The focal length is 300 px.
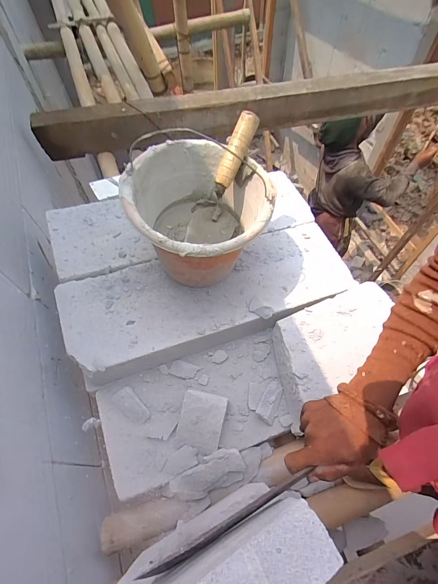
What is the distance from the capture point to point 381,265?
8.346 ft

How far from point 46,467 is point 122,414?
135mm

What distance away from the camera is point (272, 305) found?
587 mm

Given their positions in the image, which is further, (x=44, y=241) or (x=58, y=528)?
(x=44, y=241)

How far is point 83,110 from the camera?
1.036 m

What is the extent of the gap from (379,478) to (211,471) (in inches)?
11.34

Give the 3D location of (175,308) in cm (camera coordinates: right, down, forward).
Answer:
(-8.4, 4.0, 57.5)

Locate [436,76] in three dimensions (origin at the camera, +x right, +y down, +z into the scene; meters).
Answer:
(0.813, -0.782, 1.205)

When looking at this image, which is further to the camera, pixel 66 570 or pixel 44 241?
pixel 44 241

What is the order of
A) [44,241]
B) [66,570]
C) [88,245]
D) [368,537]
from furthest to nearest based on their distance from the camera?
1. [44,241]
2. [88,245]
3. [368,537]
4. [66,570]

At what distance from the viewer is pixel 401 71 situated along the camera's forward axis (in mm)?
1186

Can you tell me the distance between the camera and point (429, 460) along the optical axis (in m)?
0.170

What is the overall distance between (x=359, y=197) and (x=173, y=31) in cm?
139.7

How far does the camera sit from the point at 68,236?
2.134 ft

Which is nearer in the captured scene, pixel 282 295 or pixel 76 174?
pixel 282 295

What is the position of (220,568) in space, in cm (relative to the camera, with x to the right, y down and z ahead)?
(0.1, 22.1, 20.6)

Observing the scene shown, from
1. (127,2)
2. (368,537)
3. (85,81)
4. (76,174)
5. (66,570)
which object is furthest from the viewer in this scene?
(76,174)

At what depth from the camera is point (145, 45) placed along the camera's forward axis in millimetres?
1004

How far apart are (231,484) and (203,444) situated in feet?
0.281

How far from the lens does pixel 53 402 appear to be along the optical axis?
1.669 feet

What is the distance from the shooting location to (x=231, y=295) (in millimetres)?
598

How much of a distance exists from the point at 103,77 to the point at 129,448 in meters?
1.474

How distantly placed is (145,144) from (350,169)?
139.7 cm
